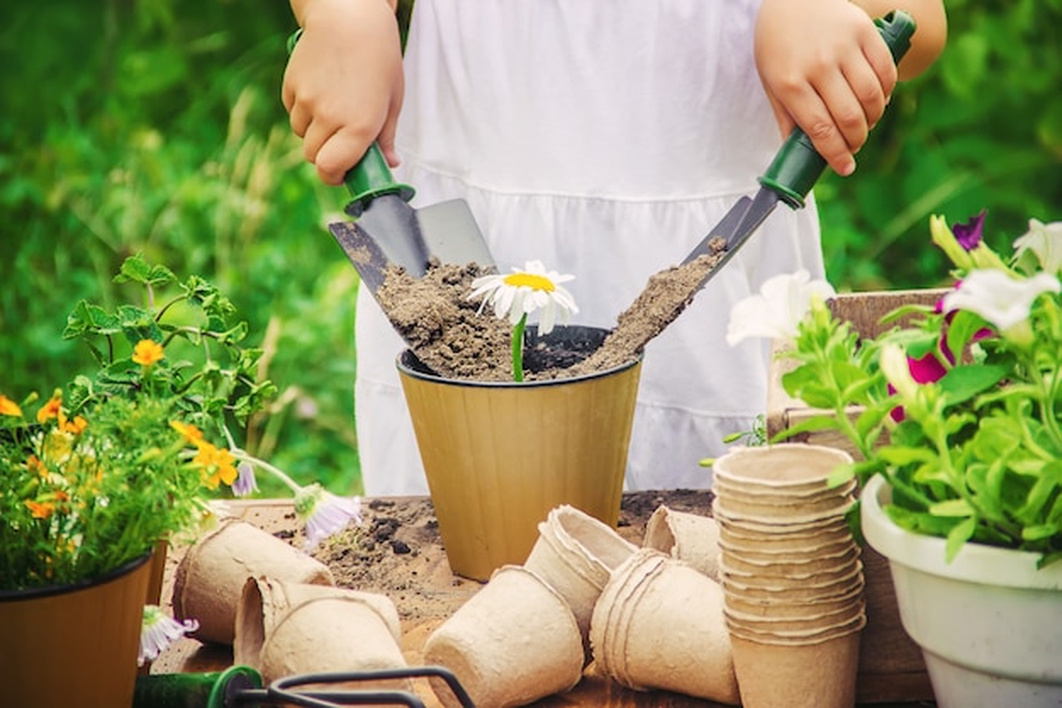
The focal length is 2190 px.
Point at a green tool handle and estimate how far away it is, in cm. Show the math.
Location: (798, 143)
Endpoints: (777, 194), (908, 14)
Size in pixels = √((908 - 777)² + (194 - 14)²) = 223 px
True size ≈ 12.6 cm
Distance from the camera = focal length · true size / size in pixels = 2190 · 12.6 / 223 = 123.7 cm
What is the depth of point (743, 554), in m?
0.977
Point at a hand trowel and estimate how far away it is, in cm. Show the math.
Location: (735, 224)
Endpoints: (616, 354), (911, 17)
Size in pixels = √((911 - 616)² + (354 - 17)²) = 448 px
True size ≈ 24.6 cm
Distance from the camera = focal length · true size / size in pixels = 2190 · 24.6 / 448 = 120.3 cm
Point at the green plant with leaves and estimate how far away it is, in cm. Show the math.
Location: (175, 365)
Endpoints: (77, 304), (273, 394)
Size in pixels = √((273 - 77)² + (394 - 304)²) = 216 px
True size ≈ 11.2 cm
Distance from the camera = focal length · true size / size in pixels = 2190 · 11.2 / 216 = 113.6 cm
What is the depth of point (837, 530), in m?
0.976
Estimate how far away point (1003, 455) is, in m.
0.904
